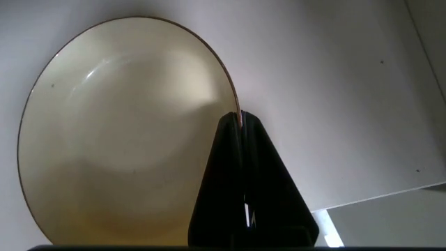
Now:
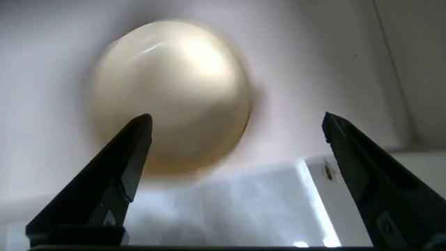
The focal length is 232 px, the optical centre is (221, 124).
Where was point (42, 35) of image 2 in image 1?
out of view
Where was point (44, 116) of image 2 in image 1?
out of view
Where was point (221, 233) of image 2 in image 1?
out of view
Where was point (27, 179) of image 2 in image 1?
out of view
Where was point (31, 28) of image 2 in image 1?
out of view
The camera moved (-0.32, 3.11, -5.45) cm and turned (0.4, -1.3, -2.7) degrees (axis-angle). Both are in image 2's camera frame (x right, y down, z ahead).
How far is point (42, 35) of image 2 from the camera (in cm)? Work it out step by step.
In image 1: out of view, so can't triangulate
Depth by eye ≈ 21.6 cm
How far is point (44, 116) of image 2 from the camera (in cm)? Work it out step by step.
In image 1: out of view, so can't triangulate
Depth by eye ≈ 20.2 cm
